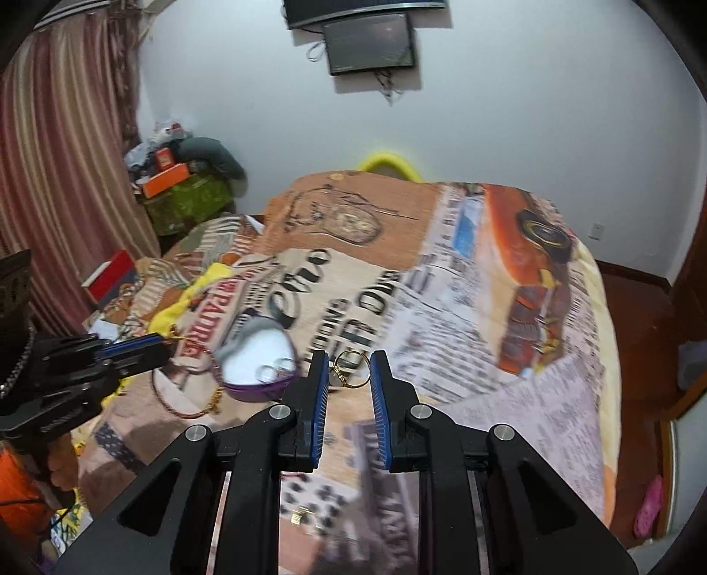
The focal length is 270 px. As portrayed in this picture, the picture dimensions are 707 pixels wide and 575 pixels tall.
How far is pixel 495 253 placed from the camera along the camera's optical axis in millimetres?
500

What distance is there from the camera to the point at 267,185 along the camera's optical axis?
5.150 feet

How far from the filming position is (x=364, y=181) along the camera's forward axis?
27.25 inches

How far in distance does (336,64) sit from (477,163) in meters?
0.806

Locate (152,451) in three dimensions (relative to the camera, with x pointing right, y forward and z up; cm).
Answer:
(-20.3, 19.7, -16.8)

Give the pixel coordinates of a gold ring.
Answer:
(351,369)

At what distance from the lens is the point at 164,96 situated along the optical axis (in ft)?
4.113

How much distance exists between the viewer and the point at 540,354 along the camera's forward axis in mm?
272

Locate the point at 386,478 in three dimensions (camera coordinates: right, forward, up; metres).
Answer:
(0.033, 0.179, -0.147)

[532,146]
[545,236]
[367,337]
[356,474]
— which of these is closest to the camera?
[356,474]

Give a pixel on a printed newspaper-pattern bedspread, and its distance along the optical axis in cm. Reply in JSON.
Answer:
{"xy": [486, 309], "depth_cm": 37.0}

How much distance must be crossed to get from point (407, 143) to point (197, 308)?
47.30 inches

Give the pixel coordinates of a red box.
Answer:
[108,278]

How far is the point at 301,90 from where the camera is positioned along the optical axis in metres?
1.108

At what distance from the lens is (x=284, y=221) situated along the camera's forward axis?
1.918 feet

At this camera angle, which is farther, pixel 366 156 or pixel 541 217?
pixel 366 156

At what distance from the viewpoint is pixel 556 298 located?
1.236ft

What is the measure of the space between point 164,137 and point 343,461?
1808 millimetres

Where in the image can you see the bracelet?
[185,393]

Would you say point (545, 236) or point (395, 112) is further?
point (395, 112)

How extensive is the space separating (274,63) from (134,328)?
1387 mm
